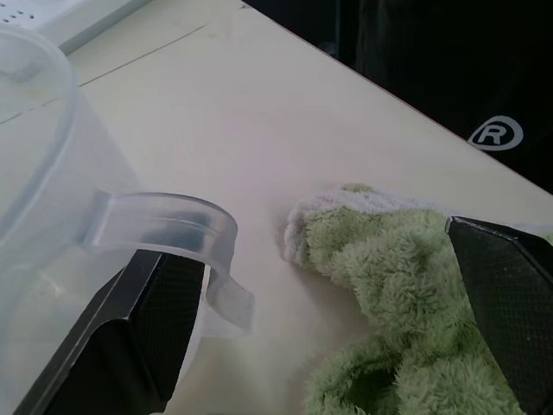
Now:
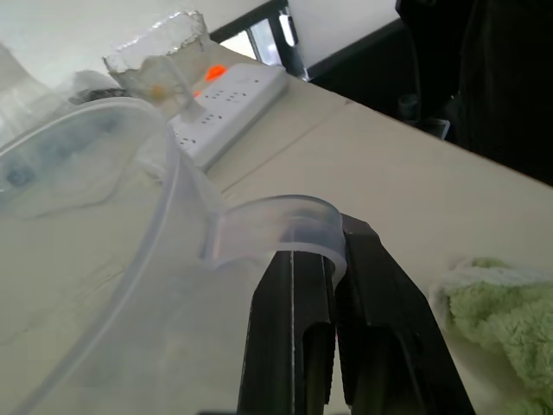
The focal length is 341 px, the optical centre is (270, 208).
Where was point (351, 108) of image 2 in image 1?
[247, 14]
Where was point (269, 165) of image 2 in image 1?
[135, 64]
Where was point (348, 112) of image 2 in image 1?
[243, 18]
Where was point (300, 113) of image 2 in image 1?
[186, 11]
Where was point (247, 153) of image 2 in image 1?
[111, 47]
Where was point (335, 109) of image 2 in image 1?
[229, 12]
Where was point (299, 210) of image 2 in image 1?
moved
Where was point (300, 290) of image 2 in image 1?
on the gripper
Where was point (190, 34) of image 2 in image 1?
out of view
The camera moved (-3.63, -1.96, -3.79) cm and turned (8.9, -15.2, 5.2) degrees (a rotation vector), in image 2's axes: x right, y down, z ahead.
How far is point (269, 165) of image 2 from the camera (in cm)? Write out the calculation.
In image 1: (135, 64)
Lens distortion: small
Without the rotation = (135, 64) rotated by (-8.9, 15.2, -5.2) degrees = (227, 138)
Shift in x = 227 - 269 = -42 px
Pixels from centre = 227 - 270 = -43 px
Depth = (focal length * move right - pixels from centre * move ahead) / shift = (341 * (-3.63) - (-43) * (-3.79)) / (-42) = (-1237.83 - 162.97) / (-42) = -1400.8 / (-42) = 33.4 cm
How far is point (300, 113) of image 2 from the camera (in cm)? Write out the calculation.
In image 1: (186, 11)
Lens distortion: small
Without the rotation = (186, 11) rotated by (-8.9, 15.2, -5.2) degrees = (267, 85)
Shift in x = 267 - 300 = -33 px
Pixels from centre = 267 - 270 = -3 px
Depth = (focal length * move right - pixels from centre * move ahead) / shift = (341 * (-3.63) - (-3) * (-3.79)) / (-33) = (-1237.83 - 11.37) / (-33) = -1249.2 / (-33) = 37.9 cm
